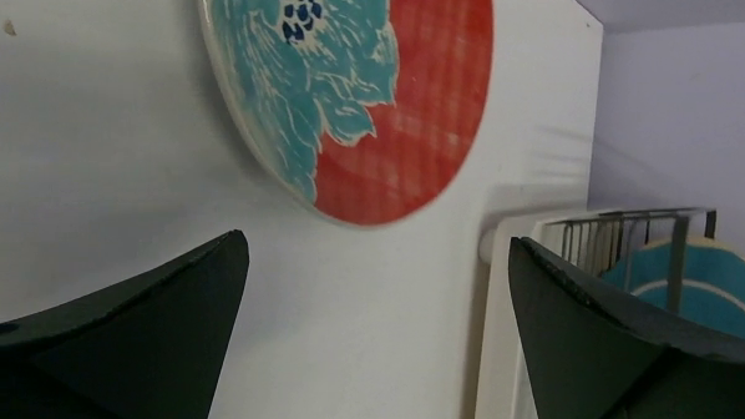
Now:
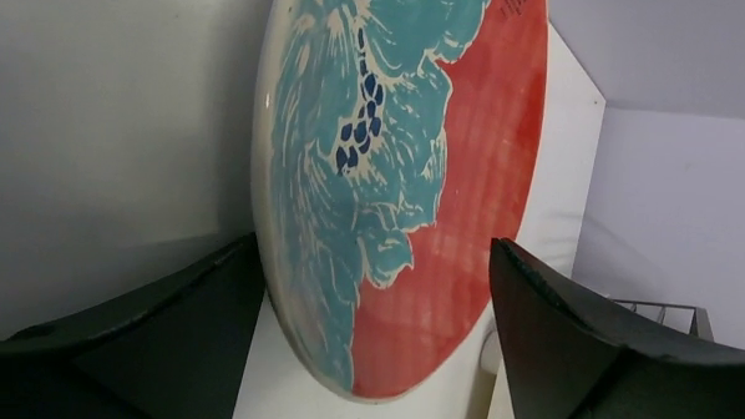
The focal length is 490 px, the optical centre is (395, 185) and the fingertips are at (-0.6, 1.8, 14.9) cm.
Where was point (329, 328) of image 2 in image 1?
[289, 154]
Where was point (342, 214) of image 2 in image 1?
[295, 75]
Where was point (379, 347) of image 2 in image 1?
[344, 187]
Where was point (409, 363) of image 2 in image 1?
[376, 207]
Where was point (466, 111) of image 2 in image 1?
[411, 9]
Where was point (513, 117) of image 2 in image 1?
[464, 17]
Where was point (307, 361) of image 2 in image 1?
[266, 164]
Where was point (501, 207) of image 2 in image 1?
[463, 97]
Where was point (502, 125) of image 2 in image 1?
[454, 24]
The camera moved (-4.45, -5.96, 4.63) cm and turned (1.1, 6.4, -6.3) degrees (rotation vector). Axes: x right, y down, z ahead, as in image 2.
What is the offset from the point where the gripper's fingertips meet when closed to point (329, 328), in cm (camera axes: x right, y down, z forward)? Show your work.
Match in image 1: (289, 154)
Lens distortion: small
Corrected for the turn = (289, 154) rotated by (-1.1, -6.4, 6.3) degrees = (234, 148)
Shift in y = 148 - 328 = -180 px
Pixels from centre = 148 - 185 = -37 px
Depth = (focal length * move down - pixels from centre * move ahead) / shift = (490 * (-5.96) - (-37) * 4.63) / (-180) = (-2920.4 - (-171.31)) / (-180) = -2749.09 / (-180) = 15.3 cm
Right of the camera = (x - centre x) * depth / focal length = (329 - 395) * 15.3 / 490 = -2.1 cm
Down from the camera = (y - centre y) * depth / focal length = (328 - 185) * 15.3 / 490 = 4.5 cm
Offset = (right, down, depth) - fingertips = (-2.1, 4.5, 15.3) - (-0.6, 1.8, 14.9) = (-1.5, 2.7, 0.4) cm
Would closing now pinch that exact spot? no
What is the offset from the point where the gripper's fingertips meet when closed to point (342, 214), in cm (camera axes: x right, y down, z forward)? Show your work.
Match in image 1: (295, 75)
Lens distortion: small
Corrected for the turn = (295, 75) rotated by (-1.1, -6.4, 6.3) degrees = (250, 68)
Shift in y = 68 - 214 = -146 px
Pixels from centre = 68 - 185 = -117 px
Depth = (focal length * move down - pixels from centre * move ahead) / shift = (490 * (-5.96) - (-117) * 4.63) / (-146) = (-2920.4 - (-541.71)) / (-146) = -2378.69 / (-146) = 16.3 cm
Right of the camera = (x - centre x) * depth / focal length = (342 - 395) * 16.3 / 490 = -1.8 cm
Down from the camera = (y - centre y) * depth / focal length = (214 - 185) * 16.3 / 490 = 1.0 cm
Offset = (right, down, depth) - fingertips = (-1.8, 1.0, 16.3) - (-0.6, 1.8, 14.9) = (-1.2, -0.8, 1.4) cm
Would closing now pinch that exact spot? maybe
